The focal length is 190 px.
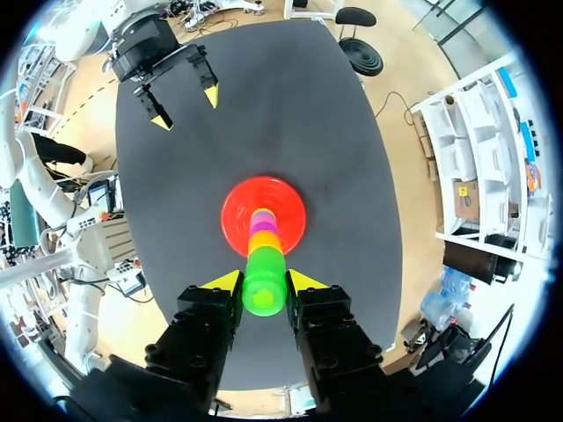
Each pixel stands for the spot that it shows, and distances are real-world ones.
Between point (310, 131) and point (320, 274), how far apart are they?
316 millimetres

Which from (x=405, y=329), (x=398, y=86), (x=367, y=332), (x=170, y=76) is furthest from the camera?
(x=405, y=329)

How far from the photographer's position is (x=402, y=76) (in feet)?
3.382

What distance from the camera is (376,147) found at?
0.371 meters

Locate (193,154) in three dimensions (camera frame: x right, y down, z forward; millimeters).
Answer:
(-168, -112, 373)

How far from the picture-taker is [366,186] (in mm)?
377

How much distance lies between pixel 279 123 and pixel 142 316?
189.4 centimetres

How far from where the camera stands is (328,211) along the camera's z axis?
381 millimetres

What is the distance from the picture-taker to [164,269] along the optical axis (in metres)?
0.387

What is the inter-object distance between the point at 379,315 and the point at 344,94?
23.35 inches

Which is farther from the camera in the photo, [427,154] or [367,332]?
[427,154]

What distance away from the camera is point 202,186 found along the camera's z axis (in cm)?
37.7

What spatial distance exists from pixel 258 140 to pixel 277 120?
0.060 m

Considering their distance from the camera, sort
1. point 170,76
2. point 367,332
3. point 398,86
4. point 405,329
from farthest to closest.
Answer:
point 405,329 > point 398,86 > point 367,332 > point 170,76

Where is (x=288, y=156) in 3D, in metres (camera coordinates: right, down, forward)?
(0.037, -0.102, 0.374)

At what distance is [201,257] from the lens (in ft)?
1.264

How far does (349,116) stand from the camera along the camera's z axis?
36.7 cm

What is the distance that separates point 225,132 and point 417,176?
141.6cm

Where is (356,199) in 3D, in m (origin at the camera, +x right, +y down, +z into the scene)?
(0.188, -0.014, 0.379)

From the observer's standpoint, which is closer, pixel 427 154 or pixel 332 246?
pixel 332 246

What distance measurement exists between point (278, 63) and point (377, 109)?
110.0 cm

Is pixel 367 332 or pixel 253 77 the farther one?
pixel 367 332

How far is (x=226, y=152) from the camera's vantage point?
0.373m
